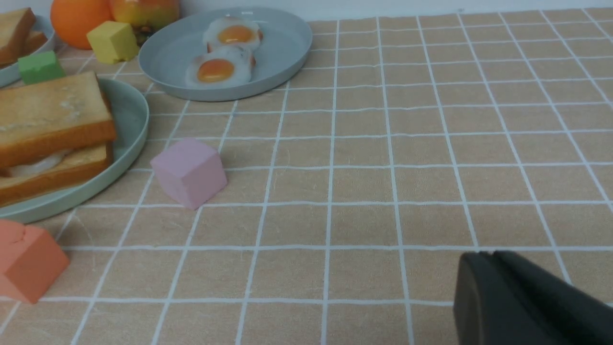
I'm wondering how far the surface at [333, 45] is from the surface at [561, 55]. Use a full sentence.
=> The direct distance between the surface at [561, 55] and the surface at [333, 45] works out to 23.8 centimetres.
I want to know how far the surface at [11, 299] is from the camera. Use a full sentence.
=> The depth of the surface at [11, 299] is 27.8 centimetres.
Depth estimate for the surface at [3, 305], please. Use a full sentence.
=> Measured from the camera, the surface at [3, 305] is 27.5 centimetres away.
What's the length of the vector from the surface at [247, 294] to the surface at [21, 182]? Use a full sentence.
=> In the real scene, the surface at [247, 294] and the surface at [21, 182] are separated by 20.3 centimetres, point to point.
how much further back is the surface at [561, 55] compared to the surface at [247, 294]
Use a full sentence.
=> The difference in camera distance, the surface at [561, 55] minus the surface at [247, 294], is 18.1 centimetres.
